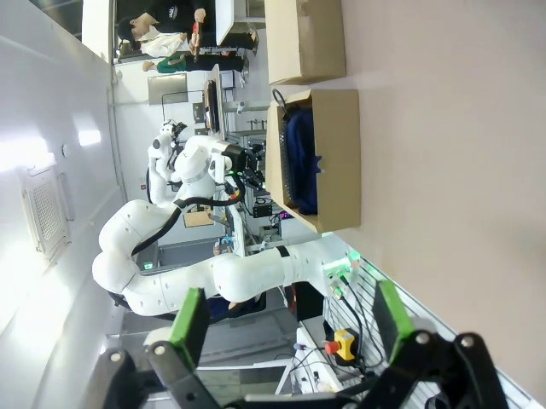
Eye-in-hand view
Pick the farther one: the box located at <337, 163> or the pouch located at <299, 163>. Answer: When the box located at <337, 163> and the pouch located at <299, 163> are compared by camera distance, the farther is the pouch.
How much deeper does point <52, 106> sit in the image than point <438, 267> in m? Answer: Along the optical axis, point <52, 106> is offset behind point <438, 267> by 1.90 meters.
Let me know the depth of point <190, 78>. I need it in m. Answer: The camera sees point <190, 78> at a depth of 4.58 meters.
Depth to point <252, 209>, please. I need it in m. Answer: Point <252, 209> is at a depth of 2.52 meters.
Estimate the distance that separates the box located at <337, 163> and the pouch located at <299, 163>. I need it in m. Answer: From the box located at <337, 163> to the pouch located at <299, 163> it is 0.11 meters.
